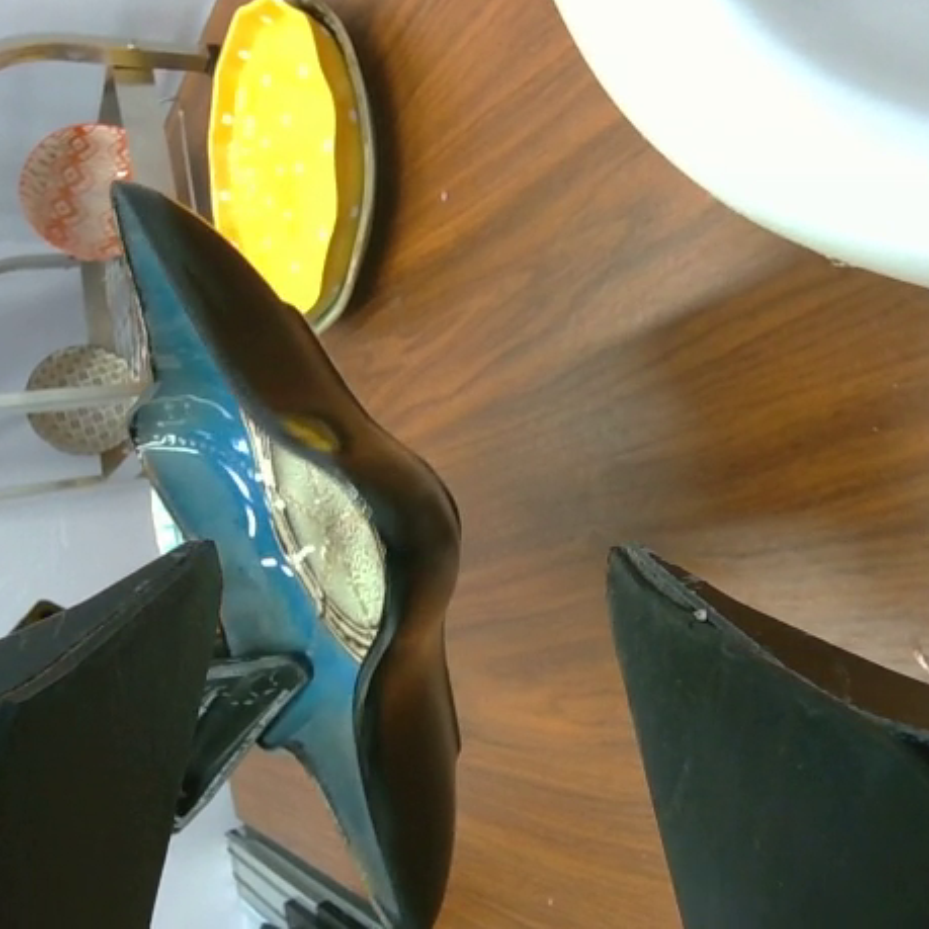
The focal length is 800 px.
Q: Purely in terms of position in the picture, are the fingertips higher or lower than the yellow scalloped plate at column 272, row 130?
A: lower
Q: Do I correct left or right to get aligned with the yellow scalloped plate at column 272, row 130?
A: left
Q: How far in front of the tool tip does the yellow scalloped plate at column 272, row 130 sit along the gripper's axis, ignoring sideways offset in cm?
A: about 38.9 cm
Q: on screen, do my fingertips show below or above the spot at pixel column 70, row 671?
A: above
